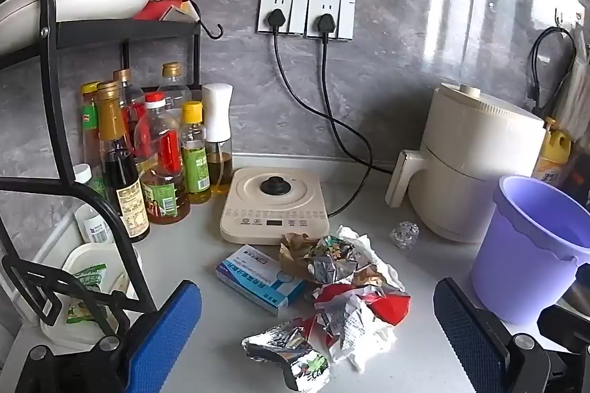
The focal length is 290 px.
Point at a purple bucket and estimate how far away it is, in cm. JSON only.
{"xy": [536, 248], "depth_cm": 26.6}
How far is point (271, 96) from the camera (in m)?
0.546
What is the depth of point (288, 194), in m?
0.526
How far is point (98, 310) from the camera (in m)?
0.190
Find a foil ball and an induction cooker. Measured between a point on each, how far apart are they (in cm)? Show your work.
Foil ball: pixel (405, 234), depth ≈ 45.0 cm
Induction cooker: pixel (274, 205), depth ≈ 49.5 cm
Offset in the image plane ≈ 21.8 cm
Depth offset = 49.5 − 45.0 = 4.5 cm
Distance = √(offset in the image plane² + depth offset²) = √(21.8² + 4.5²) = 22.3 cm
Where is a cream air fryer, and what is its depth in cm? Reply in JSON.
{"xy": [474, 167], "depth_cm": 41.4}
